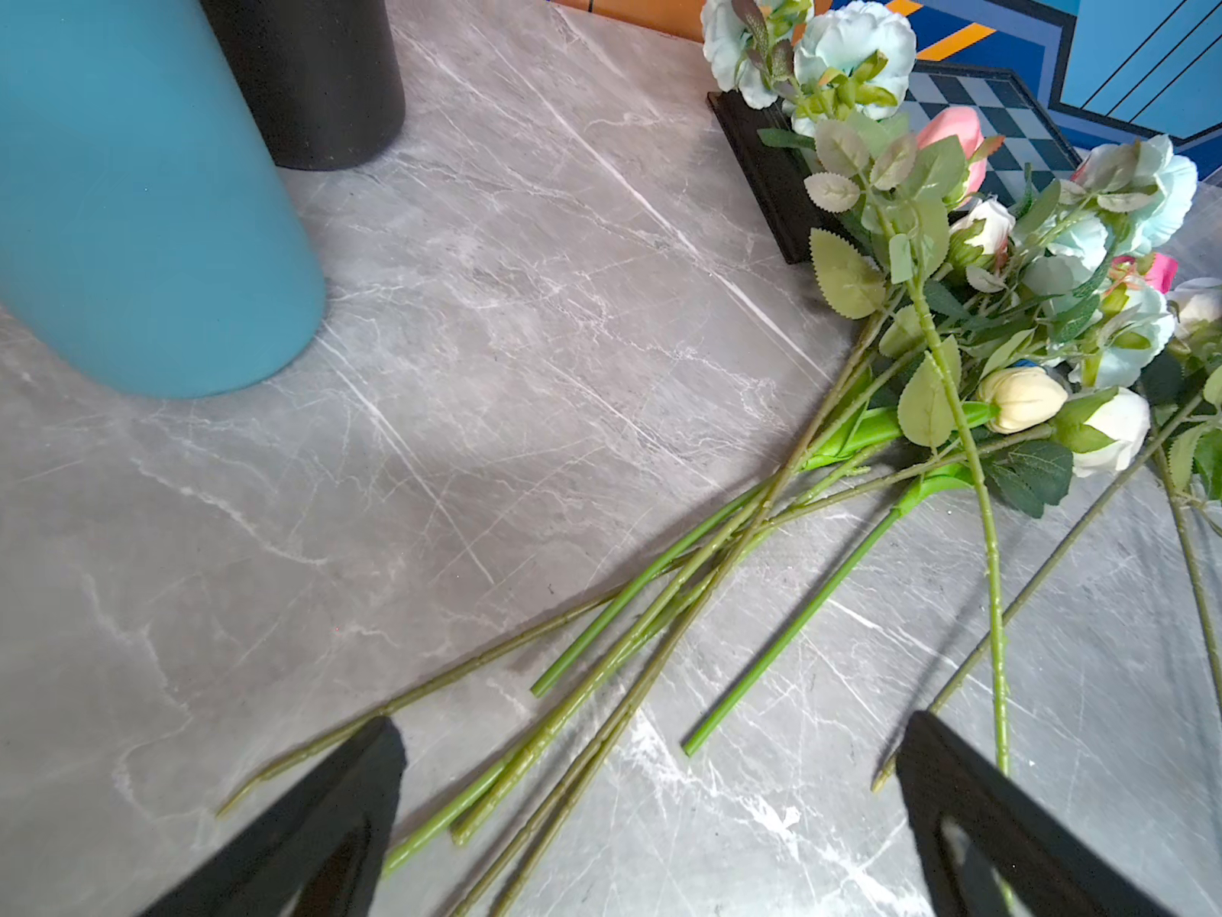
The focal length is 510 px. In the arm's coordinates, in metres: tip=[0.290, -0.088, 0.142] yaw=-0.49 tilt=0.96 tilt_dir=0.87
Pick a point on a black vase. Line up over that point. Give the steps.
Black vase: pixel (311, 52)
Going straight down, the gripper lands at: (564, 732)
Error right in the image ≈ -0.142 m
Error up in the image ≈ 0.258 m
Image right, in the arm's axes = (cos(yaw), sin(yaw)) = (cos(-0.49), sin(-0.49)) = (0.882, -0.471)
Image up, in the arm's axes = (-sin(yaw), cos(yaw)) = (0.471, 0.882)
Move = error right × image right + error up × image up = -0.142 × (0.882, -0.471) + 0.258 × (0.471, 0.882) = (-0.004, 0.294) m
Goal = tip + move = (0.290, -0.088) + (-0.004, 0.294) = (0.286, 0.206) m
Distance to move = √((-0.004)² + 0.294²) = 0.294 m
Lined up to begin with (within 0.02 m)? 0.294 ≥ 0.02, so no
